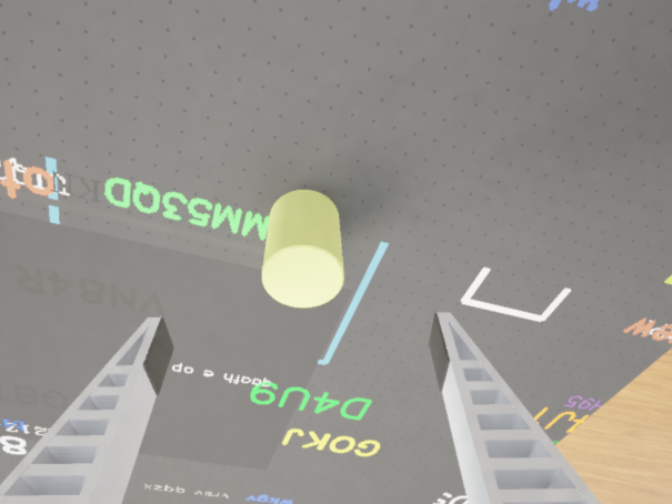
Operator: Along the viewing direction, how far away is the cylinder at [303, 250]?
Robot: 15.9 cm.
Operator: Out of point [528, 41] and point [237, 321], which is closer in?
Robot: Point [528, 41].
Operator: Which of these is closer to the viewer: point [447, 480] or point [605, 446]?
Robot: Point [447, 480].
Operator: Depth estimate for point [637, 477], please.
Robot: 202.9 cm.
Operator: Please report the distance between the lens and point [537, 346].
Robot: 26.1 cm.
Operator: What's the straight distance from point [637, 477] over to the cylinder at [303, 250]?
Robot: 253.5 cm.
